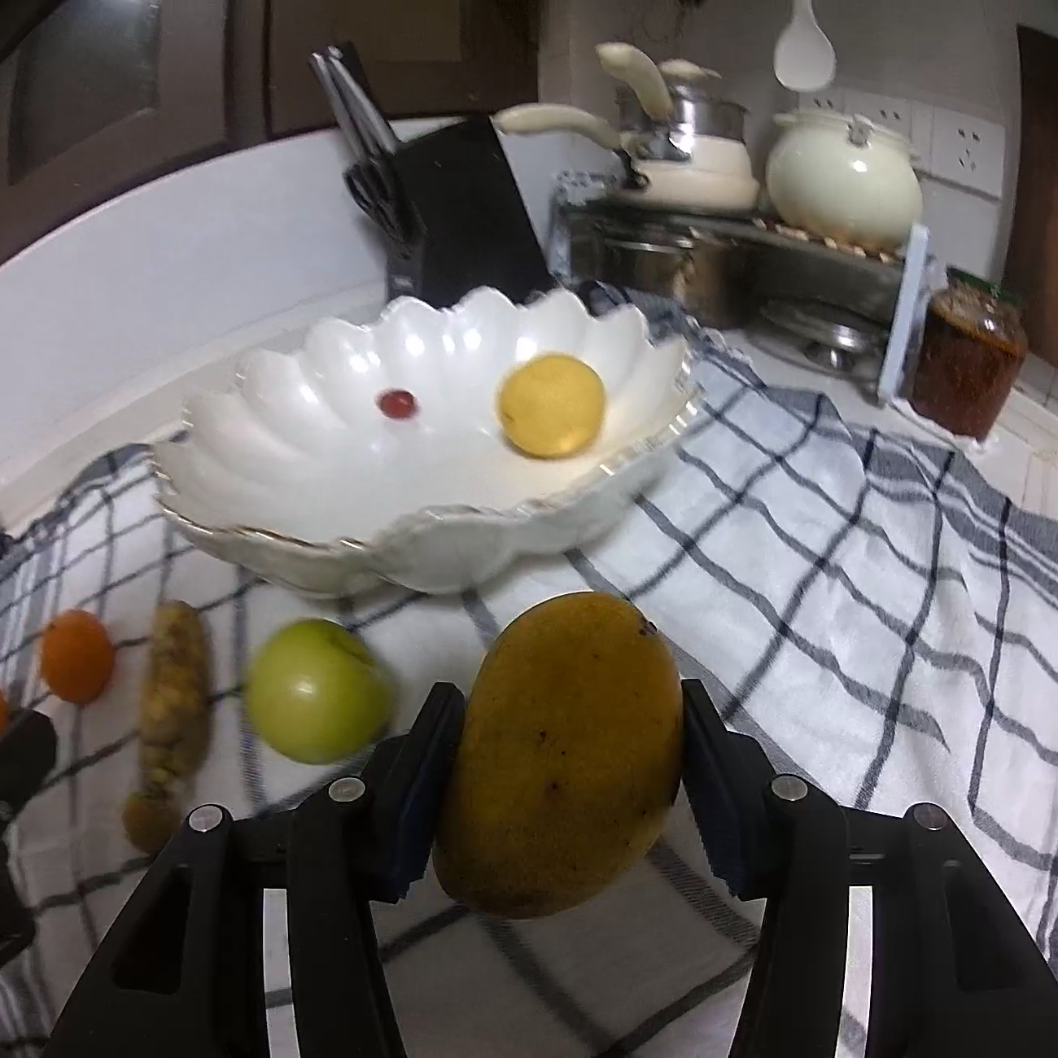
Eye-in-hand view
Going to the jar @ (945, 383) after the lemon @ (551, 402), would the gripper head left or right?
right
Does nudging the lemon on its left side, as the camera sees it, move it farther or closer, relative to the jar?
closer
